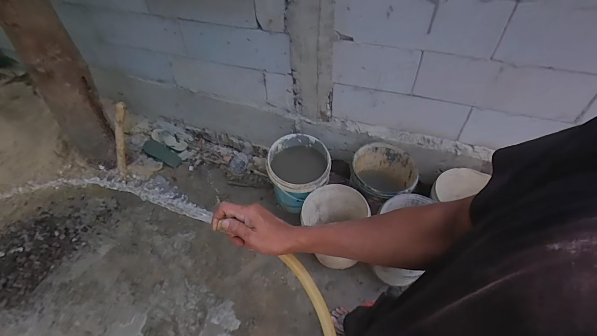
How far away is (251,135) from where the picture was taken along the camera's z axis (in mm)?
1785

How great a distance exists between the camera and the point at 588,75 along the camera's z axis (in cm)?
102.1

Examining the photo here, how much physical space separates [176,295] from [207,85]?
104.2cm

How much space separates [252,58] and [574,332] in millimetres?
1427

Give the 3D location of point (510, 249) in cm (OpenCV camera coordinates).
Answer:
(15.4, 5.9, 21.8)

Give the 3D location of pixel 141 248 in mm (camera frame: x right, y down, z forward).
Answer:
(-730, 372, 1394)

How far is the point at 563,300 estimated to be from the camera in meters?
0.169

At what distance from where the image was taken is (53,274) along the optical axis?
1333mm

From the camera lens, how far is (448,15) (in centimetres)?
105.2

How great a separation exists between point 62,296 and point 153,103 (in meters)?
1.156

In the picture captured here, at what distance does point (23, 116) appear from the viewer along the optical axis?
178.3 centimetres

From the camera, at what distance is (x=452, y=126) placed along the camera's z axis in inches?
52.40

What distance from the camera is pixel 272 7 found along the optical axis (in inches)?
47.06

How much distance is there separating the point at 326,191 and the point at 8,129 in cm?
178.5

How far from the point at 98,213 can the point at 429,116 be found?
1697 mm

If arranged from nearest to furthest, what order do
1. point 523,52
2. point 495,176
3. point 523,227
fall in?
point 523,227 → point 495,176 → point 523,52

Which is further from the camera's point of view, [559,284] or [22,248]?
[22,248]

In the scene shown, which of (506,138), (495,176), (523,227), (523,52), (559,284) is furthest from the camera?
(506,138)

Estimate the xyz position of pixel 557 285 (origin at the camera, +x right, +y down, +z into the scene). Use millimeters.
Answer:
(151, 68, 176)

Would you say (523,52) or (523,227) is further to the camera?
(523,52)

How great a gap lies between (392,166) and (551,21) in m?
0.789

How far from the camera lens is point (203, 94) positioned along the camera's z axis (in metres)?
1.680

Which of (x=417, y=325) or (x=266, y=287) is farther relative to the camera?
(x=266, y=287)
